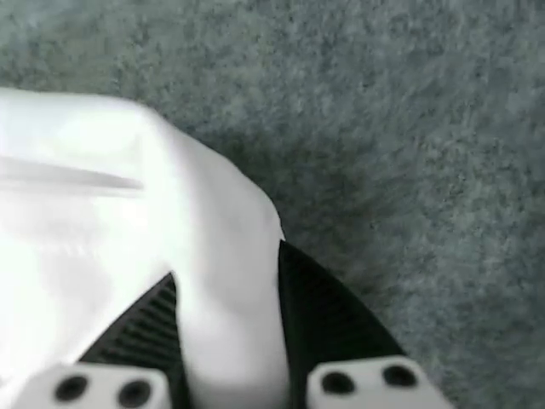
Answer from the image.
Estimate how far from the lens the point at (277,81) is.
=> about 12.2 cm
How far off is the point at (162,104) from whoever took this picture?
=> about 12.6 cm
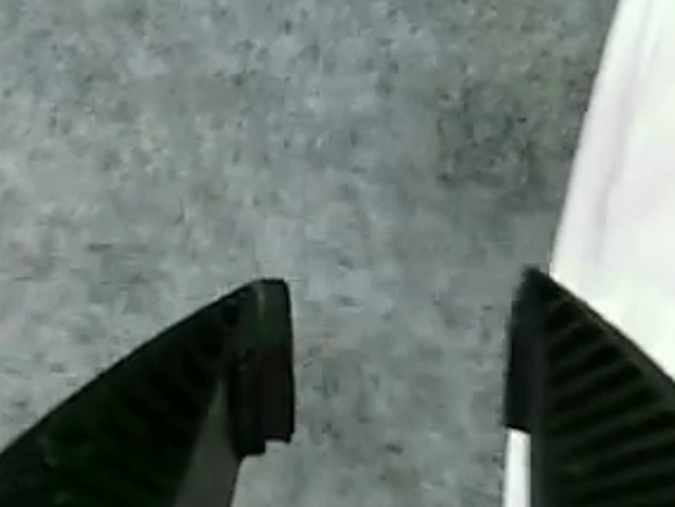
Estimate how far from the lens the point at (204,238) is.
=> about 16.4 cm
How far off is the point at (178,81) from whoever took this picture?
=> about 15.6 cm
